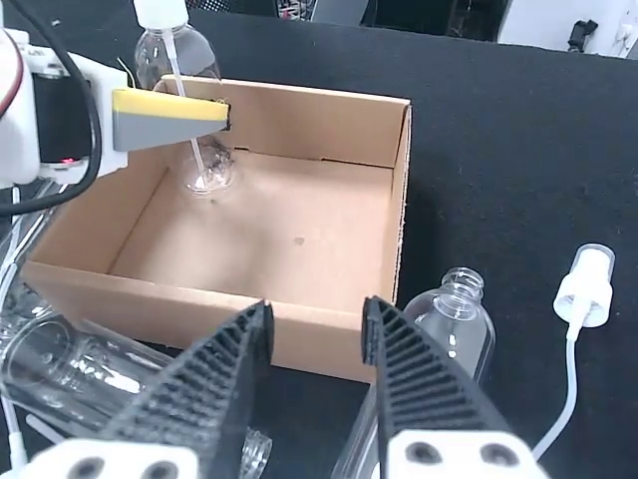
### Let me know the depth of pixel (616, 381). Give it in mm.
209mm

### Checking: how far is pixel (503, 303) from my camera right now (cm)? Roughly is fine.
23cm

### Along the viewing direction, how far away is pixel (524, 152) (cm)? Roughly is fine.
31cm

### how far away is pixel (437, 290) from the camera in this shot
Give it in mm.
208mm

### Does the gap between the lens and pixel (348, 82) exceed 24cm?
yes

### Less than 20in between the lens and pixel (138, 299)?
yes

